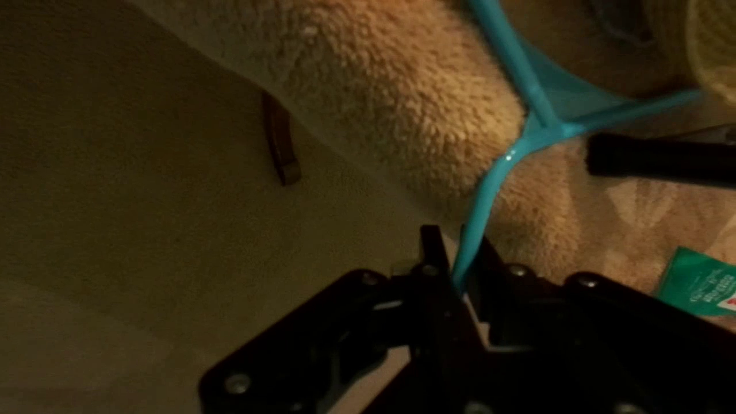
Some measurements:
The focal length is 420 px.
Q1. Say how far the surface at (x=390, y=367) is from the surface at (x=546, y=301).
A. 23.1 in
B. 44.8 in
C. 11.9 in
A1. B

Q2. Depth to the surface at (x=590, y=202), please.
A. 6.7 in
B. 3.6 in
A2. A

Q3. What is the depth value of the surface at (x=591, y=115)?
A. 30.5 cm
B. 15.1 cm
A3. B

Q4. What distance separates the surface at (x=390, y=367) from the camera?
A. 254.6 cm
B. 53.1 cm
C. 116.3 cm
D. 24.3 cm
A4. C

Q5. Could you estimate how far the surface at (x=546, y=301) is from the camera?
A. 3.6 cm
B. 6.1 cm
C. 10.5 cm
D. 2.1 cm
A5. C

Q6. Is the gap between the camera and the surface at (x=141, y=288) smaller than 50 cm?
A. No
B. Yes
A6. A

